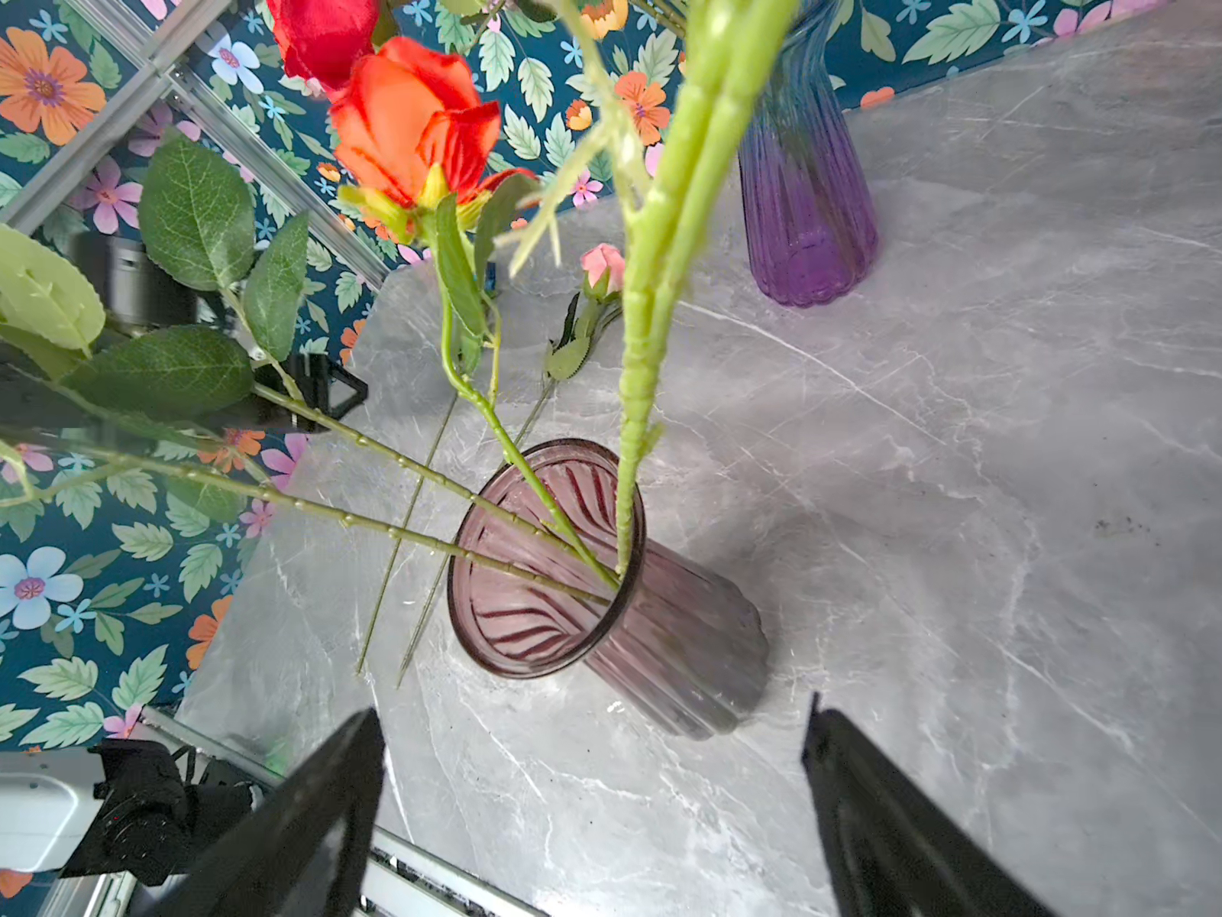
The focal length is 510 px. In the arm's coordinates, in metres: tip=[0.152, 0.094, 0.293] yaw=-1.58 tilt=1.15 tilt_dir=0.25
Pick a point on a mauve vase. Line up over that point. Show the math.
Mauve vase: pixel (672, 641)
Where the gripper would land: (833, 797)
Gap right in the picture ≈ -0.039 m
Gap up in the picture ≈ 0.057 m
Picture right, in the arm's axes = (cos(yaw), sin(yaw)) = (cos(-1.58), sin(-1.58)) = (-0.009, -1.000)
Picture up, in the arm's axes = (-sin(yaw), cos(yaw)) = (1.000, -0.009)
Move = gap right · picture right + gap up · picture up = -0.039 · (-0.009, -1.000) + 0.057 · (1.000, -0.009) = (0.057, 0.038) m
Goal = tip + move = (0.152, 0.094) + (0.057, 0.038) = (0.209, 0.132) m
Distance to move = √(0.057² + 0.038²) = 0.069 m
Lined up already (within 0.02 m)? 0.069 ≥ 0.02, so no
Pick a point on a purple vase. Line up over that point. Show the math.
Purple vase: pixel (804, 192)
Where the gripper would land: (833, 797)
Gap right in the picture ≈ 0.089 m, after correcting for the viewing angle (in raw pixels, the point is left of the landing spot)
Gap up in the picture ≈ 0.350 m
Picture right, in the arm's axes = (cos(yaw), sin(yaw)) = (cos(-1.58), sin(-1.58)) = (-0.009, -1.000)
Picture up, in the arm's axes = (-sin(yaw), cos(yaw)) = (1.000, -0.009)
Move = gap right · picture right + gap up · picture up = 0.089 · (-0.009, -1.000) + 0.350 · (1.000, -0.009) = (0.349, -0.092) m
Goal = tip + move = (0.152, 0.094) + (0.349, -0.092) = (0.501, 0.002) m
Distance to move = √(0.349² + (-0.092)²) = 0.361 m
Lined up already (within 0.02 m)? 0.361 ≥ 0.02, so no
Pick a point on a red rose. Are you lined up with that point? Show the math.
Red rose: pixel (336, 36)
Where the gripper would land: (833, 797)
Gap right in the picture ≈ -0.099 m
Gap up in the picture ≈ 0.276 m
Picture right, in the arm's axes = (cos(yaw), sin(yaw)) = (cos(-1.58), sin(-1.58)) = (-0.009, -1.000)
Picture up, in the arm's axes = (-sin(yaw), cos(yaw)) = (1.000, -0.009)
Move = gap right · picture right + gap up · picture up = -0.099 · (-0.009, -1.000) + 0.276 · (1.000, -0.009) = (0.277, 0.097) m
Goal = tip + move = (0.152, 0.094) + (0.277, 0.097) = (0.429, 0.191) m
Distance to move = √(0.277² + 0.097²) = 0.293 m
Lined up (within 0.02 m)? 0.293 ≥ 0.02, so no
